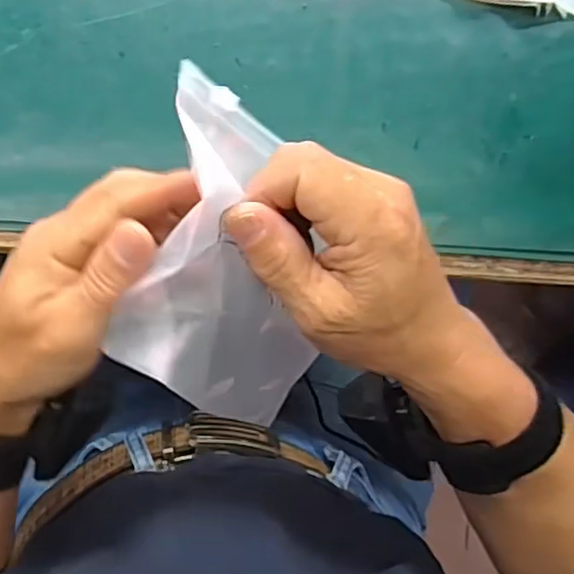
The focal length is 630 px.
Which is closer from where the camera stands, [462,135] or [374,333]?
[374,333]

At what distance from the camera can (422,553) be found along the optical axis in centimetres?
42.6

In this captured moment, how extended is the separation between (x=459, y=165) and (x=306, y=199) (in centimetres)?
17.2

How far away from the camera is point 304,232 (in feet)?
0.91

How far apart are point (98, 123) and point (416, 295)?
0.21 metres

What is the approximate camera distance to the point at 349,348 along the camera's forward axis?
28.2cm

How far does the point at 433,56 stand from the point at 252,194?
195mm

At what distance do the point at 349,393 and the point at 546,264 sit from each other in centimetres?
14.7

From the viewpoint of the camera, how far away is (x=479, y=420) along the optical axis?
1.035 feet

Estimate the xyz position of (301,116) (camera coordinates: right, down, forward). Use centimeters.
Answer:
(0.6, -10.3, 38.1)

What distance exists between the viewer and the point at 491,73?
1.332 feet

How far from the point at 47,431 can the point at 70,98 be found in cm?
19.5

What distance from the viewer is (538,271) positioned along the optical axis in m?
0.41

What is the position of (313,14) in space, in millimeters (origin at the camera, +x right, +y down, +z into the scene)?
(14, -166, 385)

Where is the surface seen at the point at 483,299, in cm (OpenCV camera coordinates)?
(35.3, 1.8, 126.3)

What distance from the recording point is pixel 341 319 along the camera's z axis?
0.27 m

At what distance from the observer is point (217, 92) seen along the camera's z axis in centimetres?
27.1

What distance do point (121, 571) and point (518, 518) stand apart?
19.9 centimetres

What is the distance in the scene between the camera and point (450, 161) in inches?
15.66
